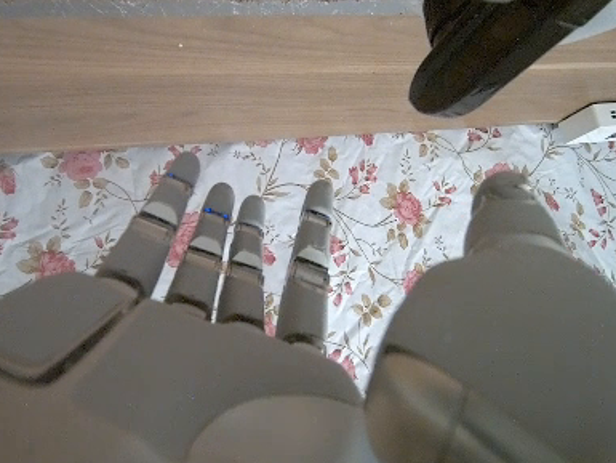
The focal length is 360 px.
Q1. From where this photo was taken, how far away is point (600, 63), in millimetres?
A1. It's about 575 mm away.

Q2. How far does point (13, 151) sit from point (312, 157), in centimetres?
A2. Approximately 45.5 cm.

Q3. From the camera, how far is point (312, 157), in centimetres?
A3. The camera is 62.8 cm from point (312, 157).

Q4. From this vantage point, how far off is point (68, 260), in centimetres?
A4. About 50.0 cm from the camera.

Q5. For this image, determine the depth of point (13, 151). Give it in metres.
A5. Roughly 0.479 m.

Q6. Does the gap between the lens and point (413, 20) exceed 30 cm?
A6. Yes

